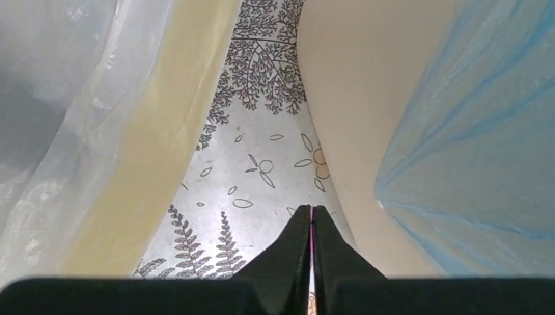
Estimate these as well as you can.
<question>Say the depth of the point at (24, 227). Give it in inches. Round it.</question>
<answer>7 inches</answer>
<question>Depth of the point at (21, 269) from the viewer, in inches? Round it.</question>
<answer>7 inches</answer>
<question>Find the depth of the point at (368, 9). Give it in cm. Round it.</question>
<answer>17 centimeters</answer>
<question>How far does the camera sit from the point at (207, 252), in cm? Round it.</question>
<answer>21 centimeters</answer>
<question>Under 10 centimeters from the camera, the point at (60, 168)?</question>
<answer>No</answer>
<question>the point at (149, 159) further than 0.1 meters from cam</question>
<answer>Yes</answer>
